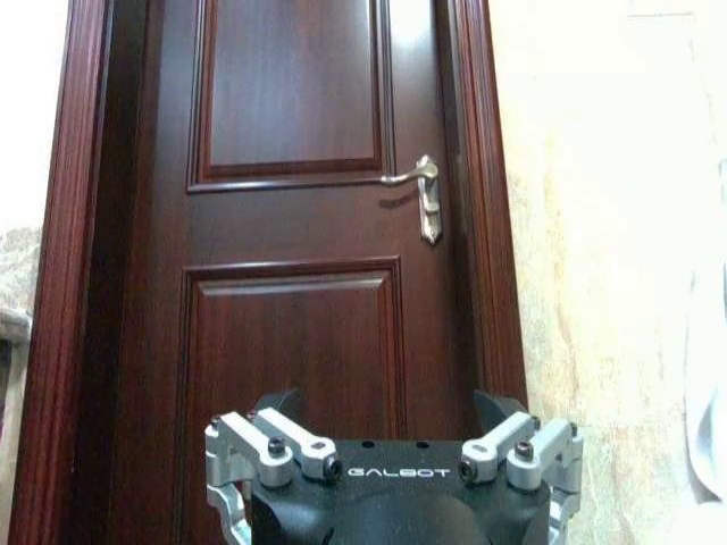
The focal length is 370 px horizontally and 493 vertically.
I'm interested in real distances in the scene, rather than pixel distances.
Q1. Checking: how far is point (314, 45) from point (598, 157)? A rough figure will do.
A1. 25 inches

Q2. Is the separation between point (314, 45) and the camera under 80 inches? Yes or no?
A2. yes

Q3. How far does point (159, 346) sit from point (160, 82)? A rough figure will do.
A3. 18 inches

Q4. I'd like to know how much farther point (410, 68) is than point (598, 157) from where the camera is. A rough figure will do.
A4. 6 inches

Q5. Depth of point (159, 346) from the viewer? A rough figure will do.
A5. 29 inches

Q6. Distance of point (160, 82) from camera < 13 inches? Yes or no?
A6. no

